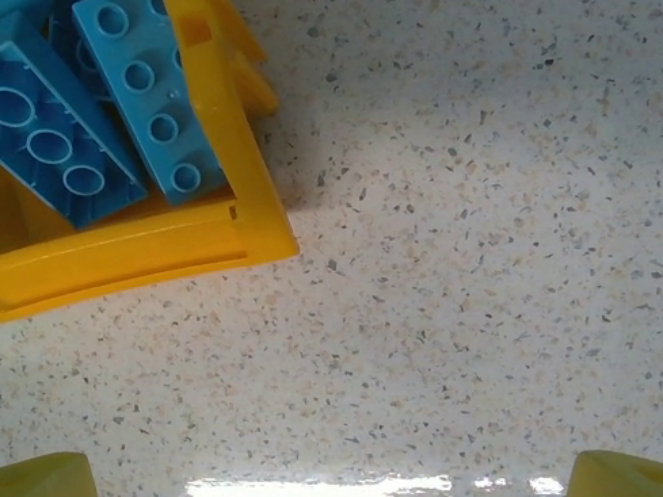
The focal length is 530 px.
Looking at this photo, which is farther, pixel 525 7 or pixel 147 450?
pixel 147 450

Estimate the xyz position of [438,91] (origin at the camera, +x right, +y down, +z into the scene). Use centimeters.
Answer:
(3.8, -5.5, 19.1)

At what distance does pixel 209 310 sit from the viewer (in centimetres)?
20.6

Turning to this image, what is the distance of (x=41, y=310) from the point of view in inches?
7.03

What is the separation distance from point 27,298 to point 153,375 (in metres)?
0.058

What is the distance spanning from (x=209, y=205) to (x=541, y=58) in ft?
0.405

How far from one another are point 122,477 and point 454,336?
0.489ft

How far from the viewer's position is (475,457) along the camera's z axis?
19.6 centimetres

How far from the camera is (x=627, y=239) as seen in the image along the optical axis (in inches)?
7.32

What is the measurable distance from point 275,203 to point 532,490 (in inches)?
5.70

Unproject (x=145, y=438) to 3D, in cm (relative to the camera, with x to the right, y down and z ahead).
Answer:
(-7.7, 7.8, 21.2)

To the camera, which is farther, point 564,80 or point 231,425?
point 231,425

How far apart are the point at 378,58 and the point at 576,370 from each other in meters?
0.133

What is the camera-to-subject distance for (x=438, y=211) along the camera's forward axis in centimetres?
19.3

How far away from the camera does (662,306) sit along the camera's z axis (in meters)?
0.186

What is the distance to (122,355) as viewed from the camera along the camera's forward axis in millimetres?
212

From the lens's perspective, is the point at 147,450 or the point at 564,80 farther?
the point at 147,450

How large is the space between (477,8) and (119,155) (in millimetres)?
132

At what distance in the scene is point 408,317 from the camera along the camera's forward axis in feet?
0.645

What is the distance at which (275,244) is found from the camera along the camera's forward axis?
0.539 feet

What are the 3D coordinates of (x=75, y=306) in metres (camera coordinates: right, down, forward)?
(-0.105, 0.024, 0.213)
